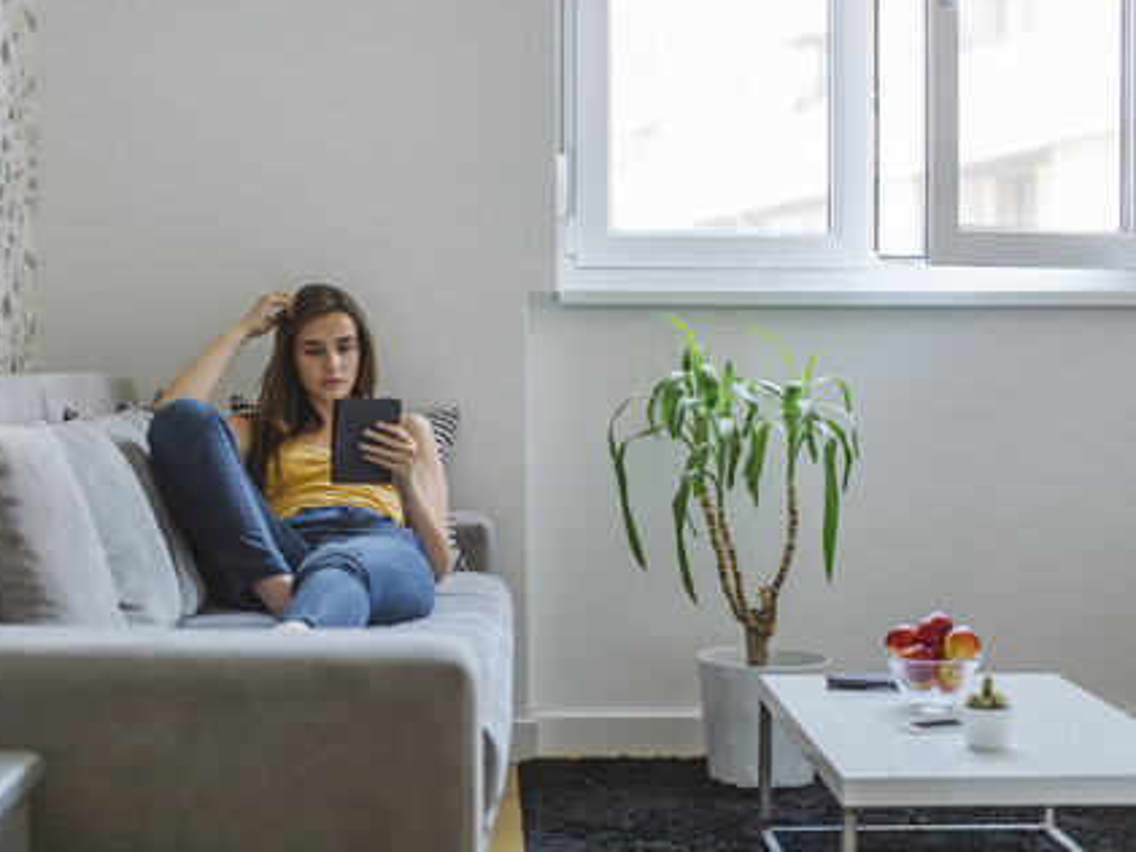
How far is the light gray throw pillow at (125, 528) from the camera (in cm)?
250.0
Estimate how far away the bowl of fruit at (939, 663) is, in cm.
228.3
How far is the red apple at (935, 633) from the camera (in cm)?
229.9
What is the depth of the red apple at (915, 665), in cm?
227.5
